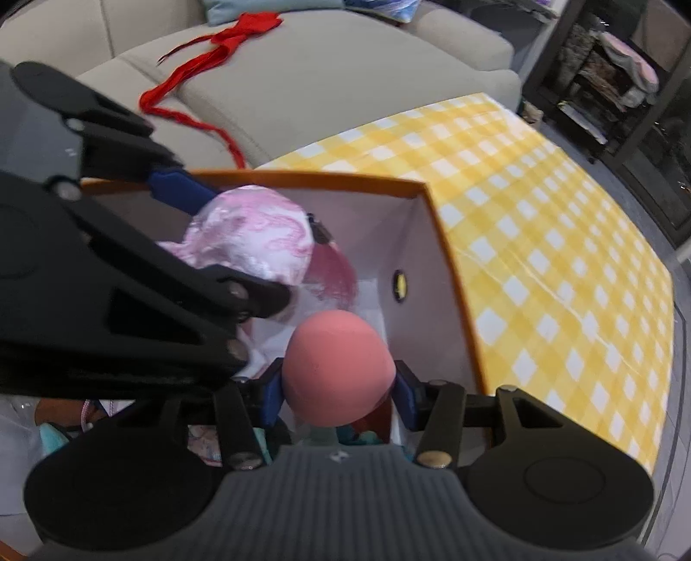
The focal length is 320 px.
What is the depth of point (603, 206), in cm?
42.8
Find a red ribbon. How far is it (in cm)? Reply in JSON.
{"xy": [250, 24], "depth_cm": 44.0}
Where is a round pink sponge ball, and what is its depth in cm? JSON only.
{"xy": [339, 370], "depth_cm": 12.1}
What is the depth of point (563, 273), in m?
0.318
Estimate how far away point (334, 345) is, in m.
0.125
